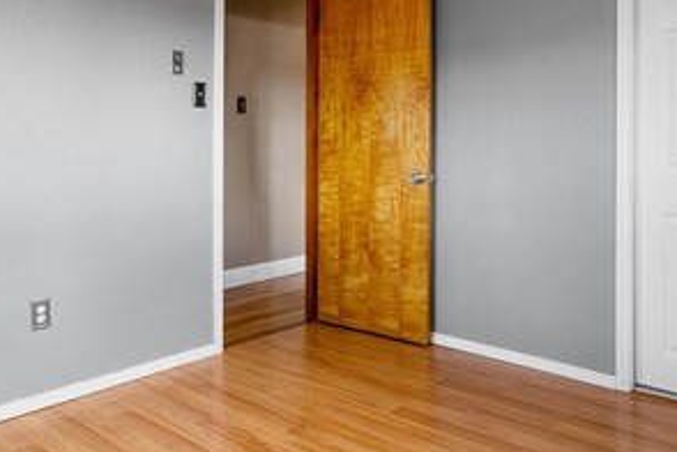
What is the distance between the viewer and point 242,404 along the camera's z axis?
10.2ft

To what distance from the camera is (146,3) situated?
3.21 meters

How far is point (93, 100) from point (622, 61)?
2481mm

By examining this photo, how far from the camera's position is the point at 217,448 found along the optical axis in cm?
270

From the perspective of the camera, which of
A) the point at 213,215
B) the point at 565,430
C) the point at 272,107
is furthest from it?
the point at 272,107

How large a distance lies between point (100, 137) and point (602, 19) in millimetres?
2458

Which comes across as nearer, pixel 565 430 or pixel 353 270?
pixel 565 430

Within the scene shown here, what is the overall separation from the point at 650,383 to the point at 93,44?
302 cm

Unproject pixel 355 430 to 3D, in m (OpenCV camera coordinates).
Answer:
(0.07, 0.80, 2.86)

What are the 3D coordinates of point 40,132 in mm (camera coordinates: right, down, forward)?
(-1302, -419, 2898)

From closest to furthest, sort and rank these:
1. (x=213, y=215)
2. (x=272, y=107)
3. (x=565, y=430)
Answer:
(x=565, y=430)
(x=213, y=215)
(x=272, y=107)

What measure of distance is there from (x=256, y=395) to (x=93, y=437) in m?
0.73

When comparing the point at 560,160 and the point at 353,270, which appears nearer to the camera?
the point at 560,160

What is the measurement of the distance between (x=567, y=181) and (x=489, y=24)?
0.94m

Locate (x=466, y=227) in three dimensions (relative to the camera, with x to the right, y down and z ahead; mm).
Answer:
(711, -15, 3781)

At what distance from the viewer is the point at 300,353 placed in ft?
12.5

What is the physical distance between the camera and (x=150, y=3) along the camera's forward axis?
3.23 metres

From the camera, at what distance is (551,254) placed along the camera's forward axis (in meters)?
3.45

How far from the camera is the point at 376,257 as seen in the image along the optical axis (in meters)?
4.10

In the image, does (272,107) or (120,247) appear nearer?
(120,247)

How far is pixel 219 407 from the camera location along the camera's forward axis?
10.1ft

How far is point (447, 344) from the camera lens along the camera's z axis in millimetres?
3942

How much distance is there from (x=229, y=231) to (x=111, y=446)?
2.73 m
